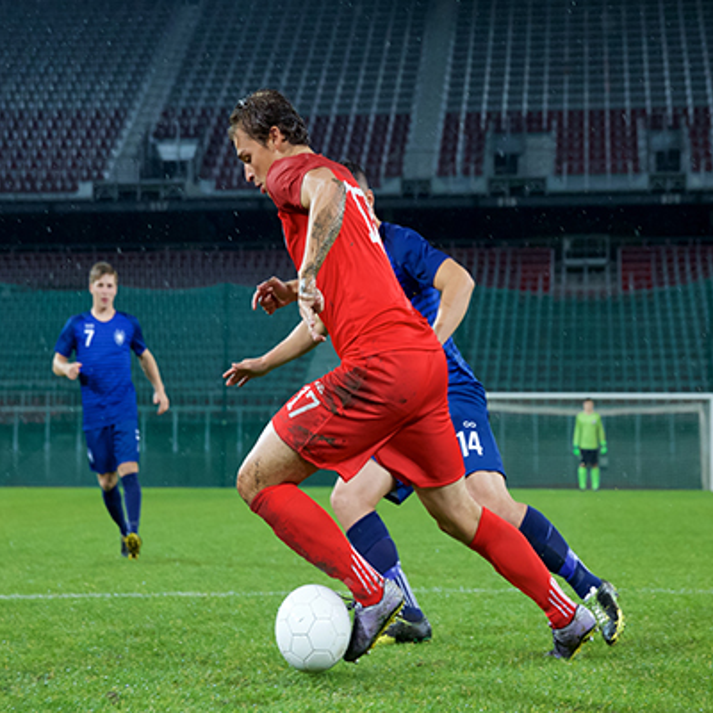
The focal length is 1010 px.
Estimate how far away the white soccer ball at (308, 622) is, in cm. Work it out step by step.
Opposite edges: (313, 584), (313, 671)
Real size ≈ 27.2 cm
Size in pixels = 671 - 584 = 87 px
Depth = focal length × real size / size in pixels = 1010 × 27.2 / 87 = 315.8 cm
